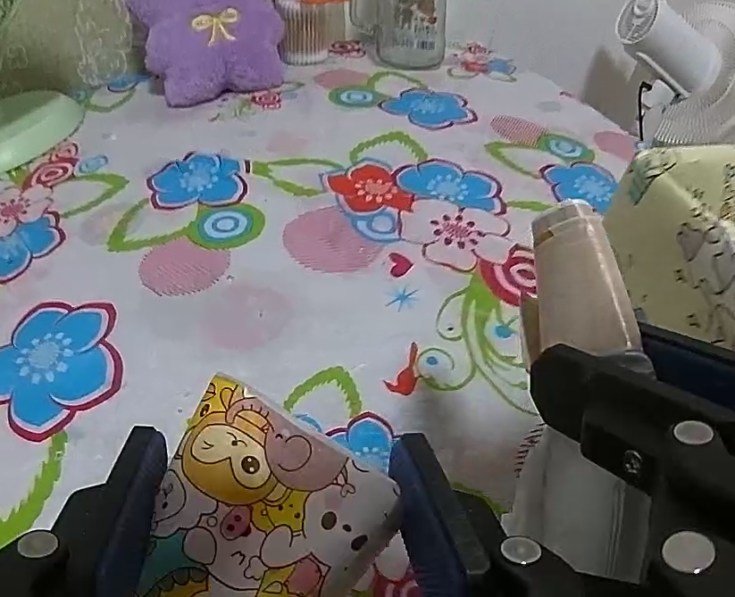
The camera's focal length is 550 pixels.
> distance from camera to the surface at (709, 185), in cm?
23.0 centimeters
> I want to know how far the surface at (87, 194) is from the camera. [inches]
14.2 inches
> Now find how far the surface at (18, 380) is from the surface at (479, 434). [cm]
22.0 centimeters
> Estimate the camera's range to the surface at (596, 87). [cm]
85.6 centimeters
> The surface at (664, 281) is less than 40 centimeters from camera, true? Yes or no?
yes
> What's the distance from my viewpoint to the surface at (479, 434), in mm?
226 millimeters
